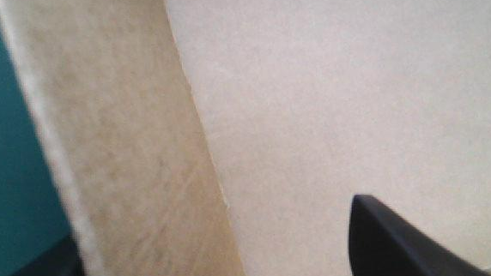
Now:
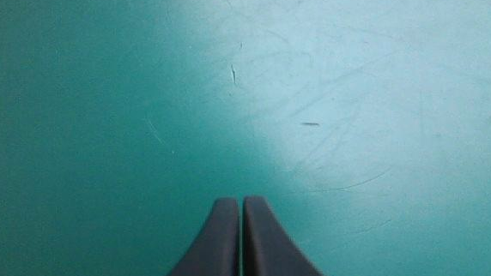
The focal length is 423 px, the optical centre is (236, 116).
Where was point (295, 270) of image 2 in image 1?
on the gripper
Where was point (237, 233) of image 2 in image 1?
on the gripper
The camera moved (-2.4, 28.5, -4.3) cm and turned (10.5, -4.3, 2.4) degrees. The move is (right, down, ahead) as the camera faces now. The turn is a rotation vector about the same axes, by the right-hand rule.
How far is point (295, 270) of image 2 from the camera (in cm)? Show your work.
Match in image 1: it moves with the camera, so can't triangulate
Estimated depth ≈ 8.0 cm
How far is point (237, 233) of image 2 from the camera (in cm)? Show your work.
Match in image 1: it moves with the camera, so can't triangulate
Estimated depth ≈ 9.8 cm
